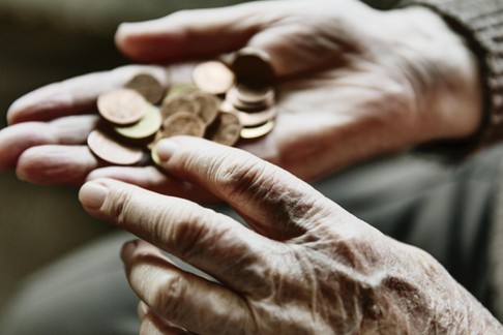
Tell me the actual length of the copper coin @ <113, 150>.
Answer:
2.0 centimeters
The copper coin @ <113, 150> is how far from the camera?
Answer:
32.6 centimeters
